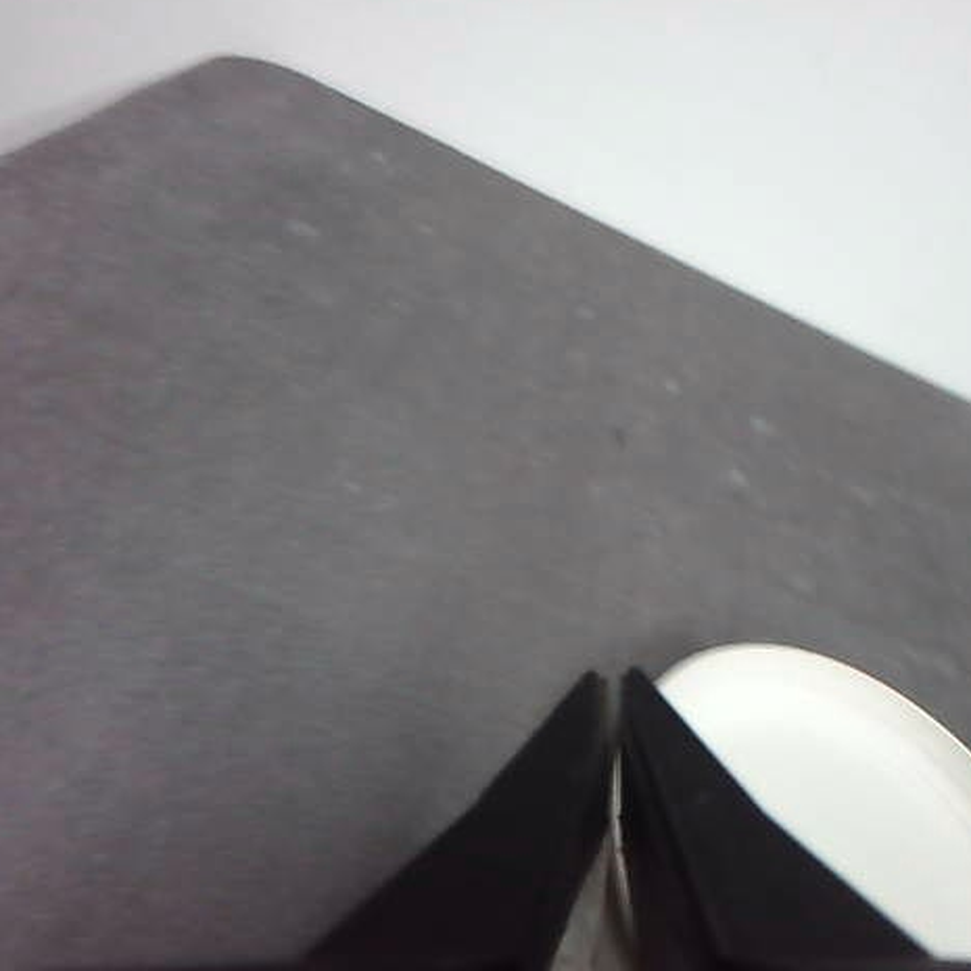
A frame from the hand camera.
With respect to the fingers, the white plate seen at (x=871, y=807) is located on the right.
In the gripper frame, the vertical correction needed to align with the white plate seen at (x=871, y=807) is 20.0 cm down.
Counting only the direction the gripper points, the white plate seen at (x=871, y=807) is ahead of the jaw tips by 21.8 cm.
